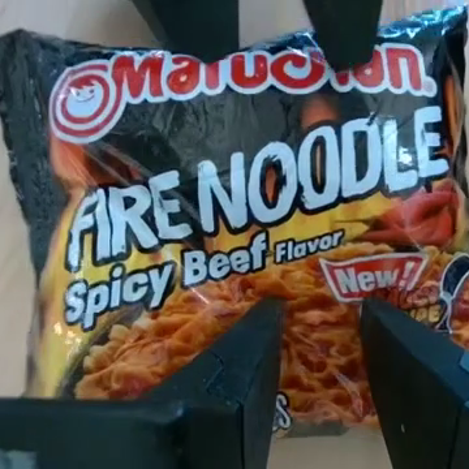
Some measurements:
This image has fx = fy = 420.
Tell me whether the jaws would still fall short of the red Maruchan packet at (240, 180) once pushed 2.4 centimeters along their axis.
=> No.
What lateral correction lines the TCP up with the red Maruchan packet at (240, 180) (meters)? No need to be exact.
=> 0.02 meters to the left.
